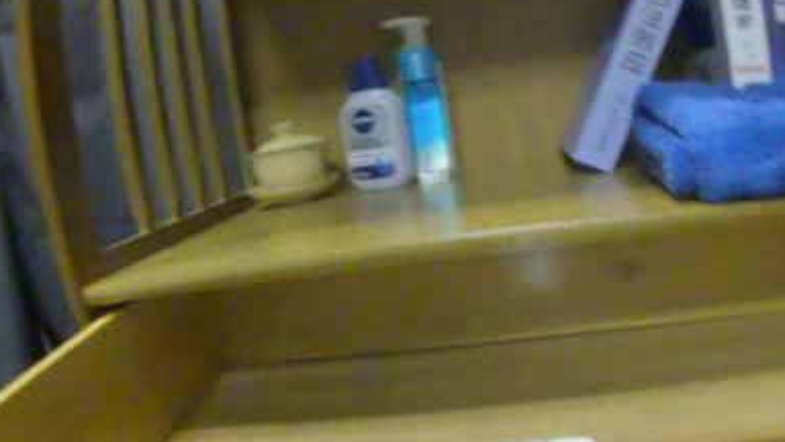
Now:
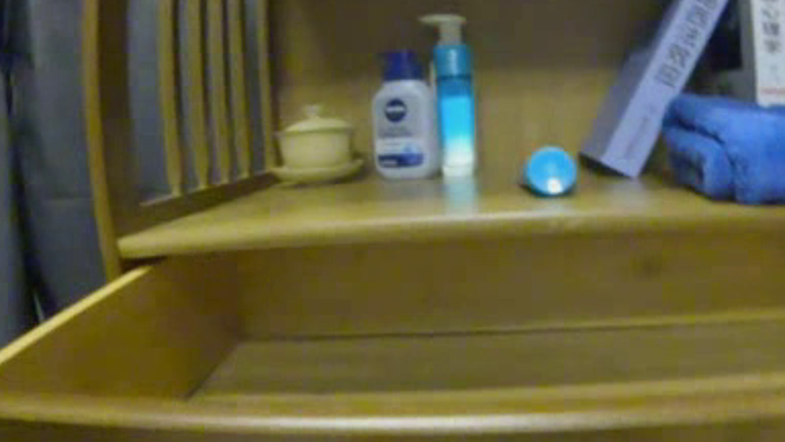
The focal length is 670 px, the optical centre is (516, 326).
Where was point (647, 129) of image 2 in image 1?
[617, 122]
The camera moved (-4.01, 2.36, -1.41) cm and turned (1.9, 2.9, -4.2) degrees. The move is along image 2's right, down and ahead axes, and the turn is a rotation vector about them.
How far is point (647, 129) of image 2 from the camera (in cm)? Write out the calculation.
Match in image 1: (617, 122)
Lens distortion: too large to triangulate
Depth ≈ 52.2 cm
